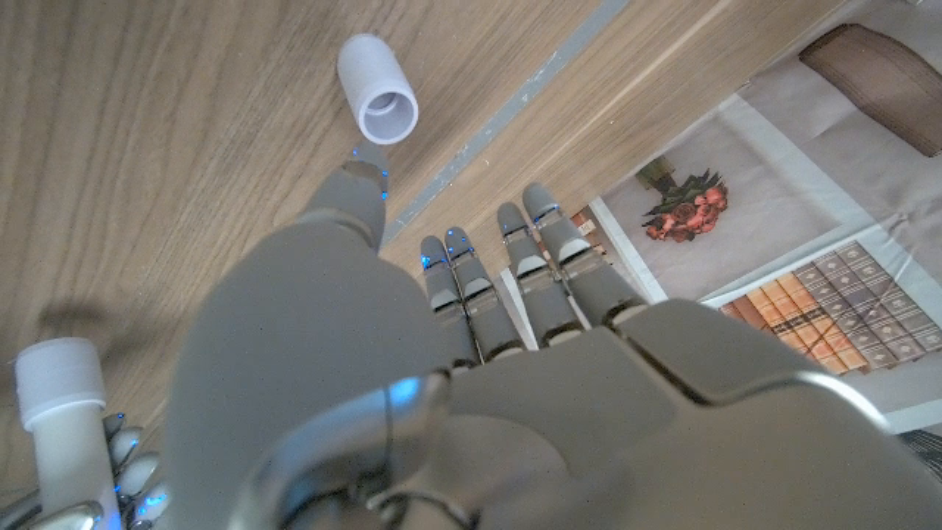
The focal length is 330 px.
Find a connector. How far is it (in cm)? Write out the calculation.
Location: (377, 89)
Edge pixels: (348, 101), (404, 75)
Span in the image = √((404 − 348)² + (101 − 75)²) = 62 px
Actual span ≈ 3.1 cm
Distance = focal length × actual span ÷ span in the image = 330 × 3.1 ÷ 62 = 16.5 cm
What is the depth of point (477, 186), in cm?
33.2
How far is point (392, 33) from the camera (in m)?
0.183
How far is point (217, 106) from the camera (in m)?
0.175
